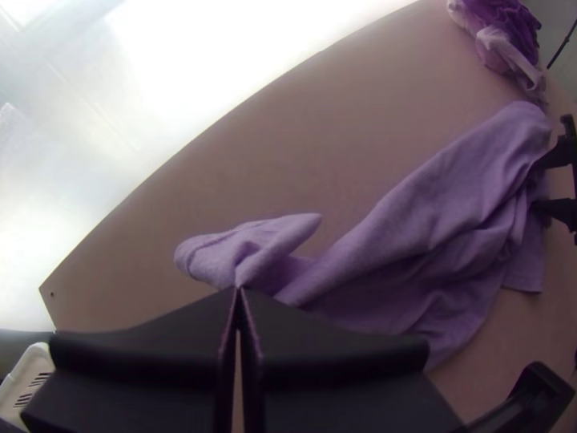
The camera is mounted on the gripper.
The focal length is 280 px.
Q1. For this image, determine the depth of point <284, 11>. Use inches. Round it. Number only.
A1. 17

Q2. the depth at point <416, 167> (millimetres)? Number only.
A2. 319

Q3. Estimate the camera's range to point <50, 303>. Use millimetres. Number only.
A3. 264

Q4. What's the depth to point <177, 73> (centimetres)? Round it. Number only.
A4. 38

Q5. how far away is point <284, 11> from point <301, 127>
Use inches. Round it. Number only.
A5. 12

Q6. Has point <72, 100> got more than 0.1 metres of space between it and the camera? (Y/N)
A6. Y

